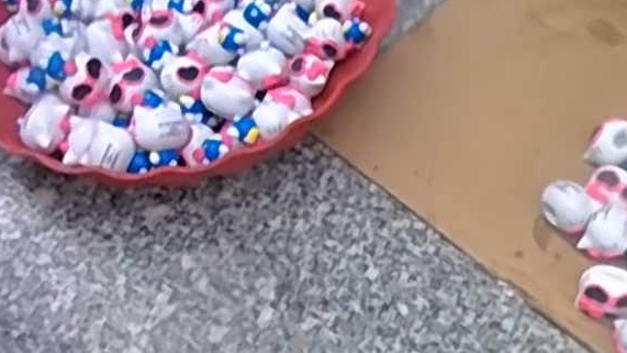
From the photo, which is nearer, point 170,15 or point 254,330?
point 254,330

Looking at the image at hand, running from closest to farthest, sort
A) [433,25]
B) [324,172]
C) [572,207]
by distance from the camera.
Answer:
[572,207]
[324,172]
[433,25]

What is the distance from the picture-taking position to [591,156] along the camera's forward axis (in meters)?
0.403

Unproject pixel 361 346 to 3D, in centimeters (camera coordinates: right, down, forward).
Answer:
(2.2, 7.9, 37.3)

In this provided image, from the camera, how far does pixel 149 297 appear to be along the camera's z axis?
0.394 meters

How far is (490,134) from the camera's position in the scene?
0.422m

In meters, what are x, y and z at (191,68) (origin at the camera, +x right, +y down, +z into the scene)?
(-0.061, -0.053, 0.408)

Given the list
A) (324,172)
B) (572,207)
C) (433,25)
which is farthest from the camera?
(433,25)

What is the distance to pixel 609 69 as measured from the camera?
1.447ft

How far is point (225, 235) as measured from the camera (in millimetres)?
408

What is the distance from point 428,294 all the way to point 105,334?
0.154 meters

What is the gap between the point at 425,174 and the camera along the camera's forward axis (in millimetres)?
415

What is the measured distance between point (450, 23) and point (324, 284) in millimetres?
178

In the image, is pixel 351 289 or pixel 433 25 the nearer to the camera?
pixel 351 289

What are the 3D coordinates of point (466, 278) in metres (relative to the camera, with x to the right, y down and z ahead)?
(0.074, 0.049, 0.388)

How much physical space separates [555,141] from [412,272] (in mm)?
104

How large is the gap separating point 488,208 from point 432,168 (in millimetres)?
36

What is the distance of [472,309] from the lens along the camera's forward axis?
1.243 feet

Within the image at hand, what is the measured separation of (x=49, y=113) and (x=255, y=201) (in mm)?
109

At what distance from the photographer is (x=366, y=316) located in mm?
381

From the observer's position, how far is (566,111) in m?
0.427

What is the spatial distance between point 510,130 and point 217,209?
158mm
